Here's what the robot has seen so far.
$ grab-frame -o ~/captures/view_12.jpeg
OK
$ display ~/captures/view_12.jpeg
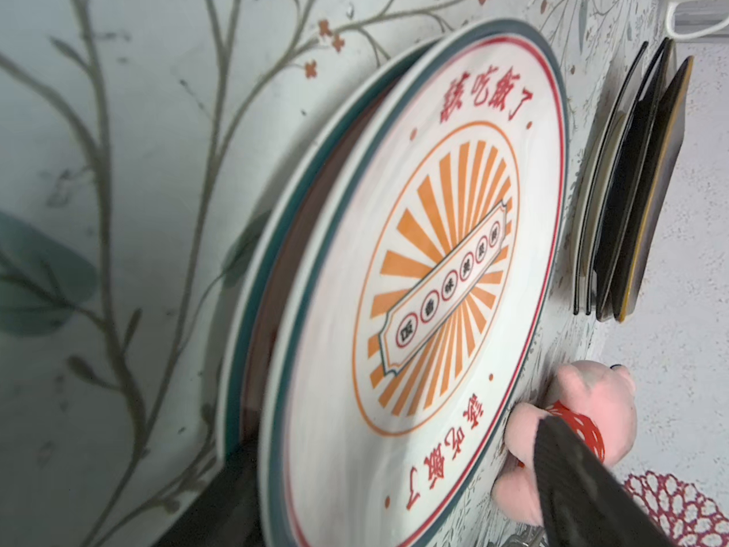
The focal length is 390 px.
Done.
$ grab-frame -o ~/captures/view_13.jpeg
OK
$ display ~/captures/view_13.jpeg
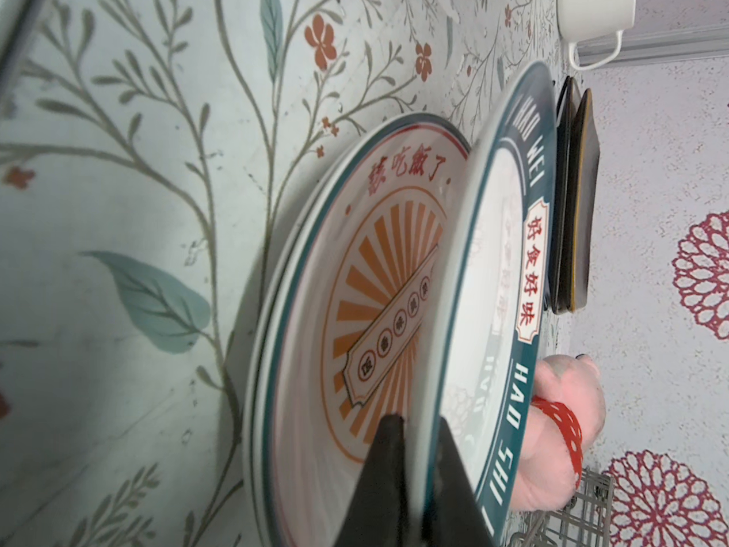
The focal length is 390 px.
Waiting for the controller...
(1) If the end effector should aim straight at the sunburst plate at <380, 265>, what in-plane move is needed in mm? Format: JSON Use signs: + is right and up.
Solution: {"right_mm": -12, "up_mm": 0}
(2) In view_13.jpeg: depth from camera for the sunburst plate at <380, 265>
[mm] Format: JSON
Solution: {"value_mm": 157}
